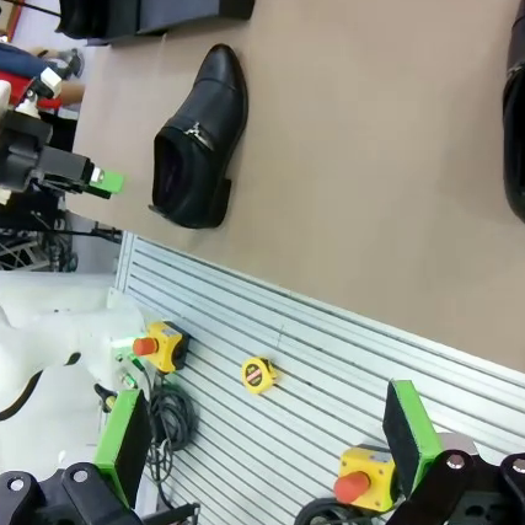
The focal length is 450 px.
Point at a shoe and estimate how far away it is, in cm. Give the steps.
Location: (198, 140)
Opposite edges: (164, 126), (237, 143)
Size in pixels = sqrt((237 - 164)^2 + (143 - 126)^2) = 75 px
Real size: about 10.3 cm
Distance from the camera = focal length * real size / size in pixels = 450 * 10.3 / 75 = 61.8 cm
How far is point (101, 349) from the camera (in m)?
0.889
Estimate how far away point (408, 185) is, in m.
0.448
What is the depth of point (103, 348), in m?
0.891
